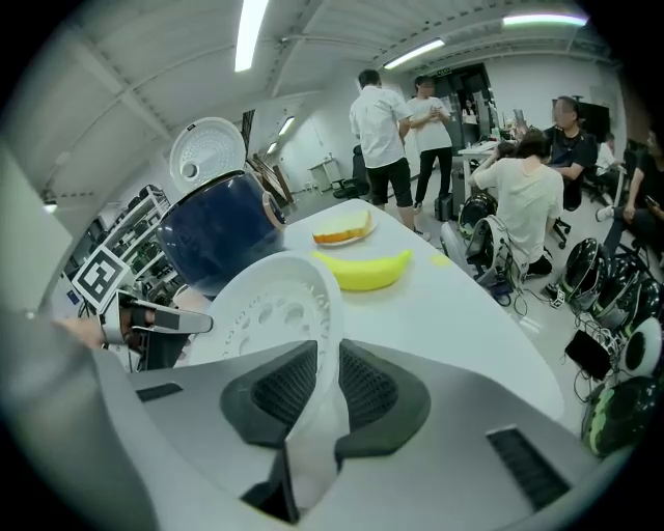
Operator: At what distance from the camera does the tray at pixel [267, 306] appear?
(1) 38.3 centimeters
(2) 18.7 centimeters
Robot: 2
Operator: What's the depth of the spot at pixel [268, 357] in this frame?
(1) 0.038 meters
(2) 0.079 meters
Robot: 2
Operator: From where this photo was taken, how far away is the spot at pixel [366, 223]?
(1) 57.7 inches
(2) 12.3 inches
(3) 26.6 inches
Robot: 2
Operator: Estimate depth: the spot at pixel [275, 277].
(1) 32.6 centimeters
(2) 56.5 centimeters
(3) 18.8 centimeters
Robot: 3
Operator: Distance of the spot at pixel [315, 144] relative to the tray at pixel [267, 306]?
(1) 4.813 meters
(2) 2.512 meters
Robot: 1
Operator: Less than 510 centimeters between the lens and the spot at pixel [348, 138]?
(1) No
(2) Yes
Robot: 2
